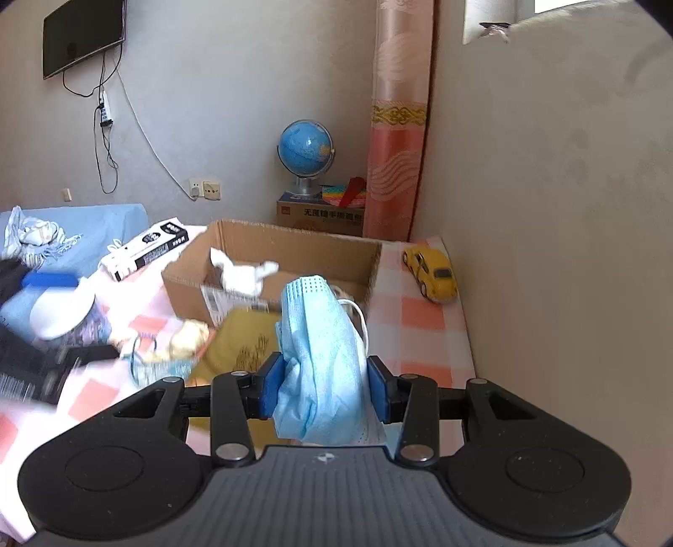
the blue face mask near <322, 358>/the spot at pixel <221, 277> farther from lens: spot at pixel <221, 277>
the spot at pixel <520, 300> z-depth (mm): 239
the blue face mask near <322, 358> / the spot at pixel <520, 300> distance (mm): 210
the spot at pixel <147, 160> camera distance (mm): 1296
